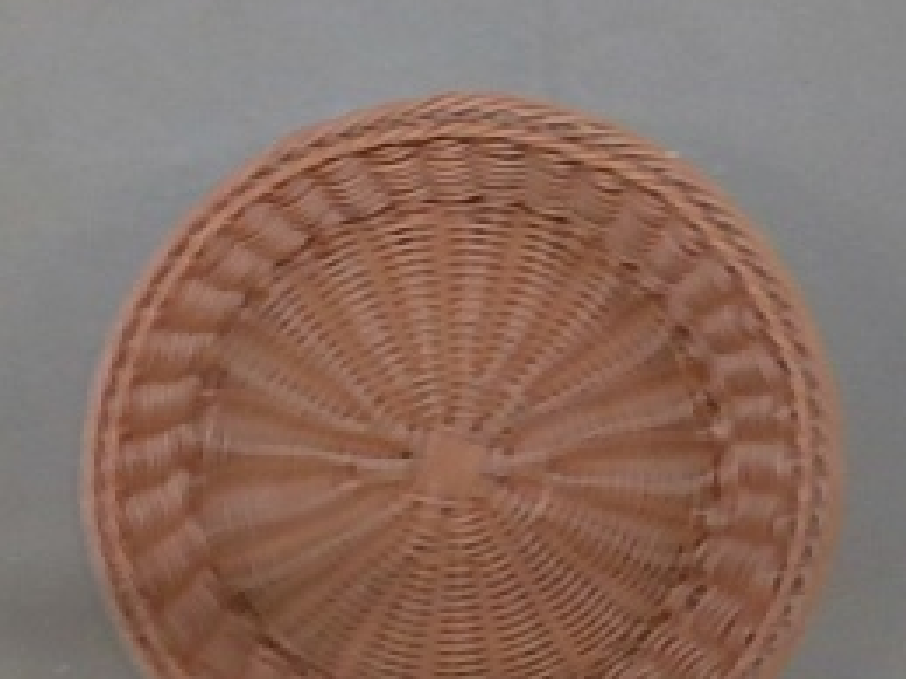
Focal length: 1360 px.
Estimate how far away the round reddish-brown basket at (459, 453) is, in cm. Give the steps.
Physical size ≈ 28.9 cm
Edge pixels: (131, 302), (795, 634)
Apparent size = √((795 - 131)² + (634 - 302)²) = 742 px
Depth = focal length × physical size / apparent size = 1360 × 28.9 / 742 = 53.0 cm
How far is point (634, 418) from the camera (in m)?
0.564
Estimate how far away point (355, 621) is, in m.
0.579
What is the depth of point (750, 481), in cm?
54.8
